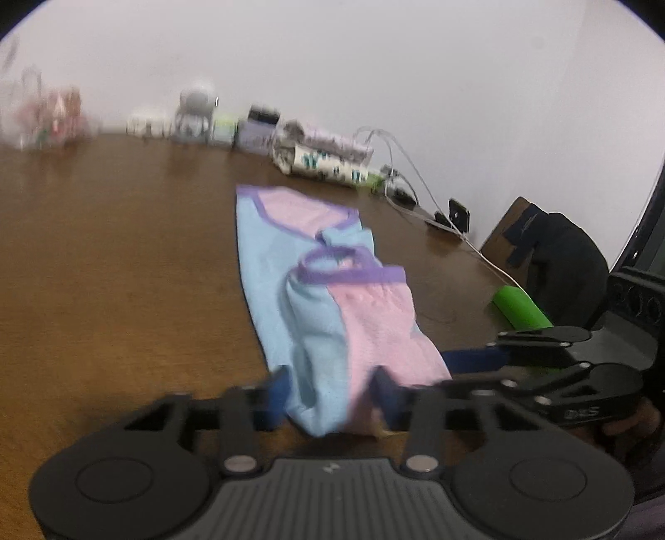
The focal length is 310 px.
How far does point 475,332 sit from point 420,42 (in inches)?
32.14

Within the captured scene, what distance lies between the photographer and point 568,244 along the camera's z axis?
2.354 feet

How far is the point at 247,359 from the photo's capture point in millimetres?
178

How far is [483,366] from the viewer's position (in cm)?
20.5

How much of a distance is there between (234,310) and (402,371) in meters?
0.12

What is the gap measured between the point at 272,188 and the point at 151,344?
344 mm

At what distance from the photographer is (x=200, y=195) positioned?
0.33m

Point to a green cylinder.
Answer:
[519,310]

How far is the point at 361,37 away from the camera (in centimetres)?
56.5

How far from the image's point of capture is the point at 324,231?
333 mm

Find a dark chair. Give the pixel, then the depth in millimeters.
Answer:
[565, 258], 712 millimeters

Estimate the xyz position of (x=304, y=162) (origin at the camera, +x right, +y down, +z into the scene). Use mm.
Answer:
(-52, -248, 516)

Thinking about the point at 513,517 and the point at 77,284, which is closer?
the point at 513,517

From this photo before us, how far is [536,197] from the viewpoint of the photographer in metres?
1.06

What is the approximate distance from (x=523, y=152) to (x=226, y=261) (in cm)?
135.6

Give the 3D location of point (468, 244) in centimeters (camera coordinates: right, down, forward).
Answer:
(29.9, -12.3, 63.1)

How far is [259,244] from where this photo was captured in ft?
0.91

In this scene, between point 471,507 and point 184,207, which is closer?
point 471,507

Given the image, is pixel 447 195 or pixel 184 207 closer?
pixel 184 207

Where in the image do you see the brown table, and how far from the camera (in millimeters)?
[104, 270], 181 millimeters
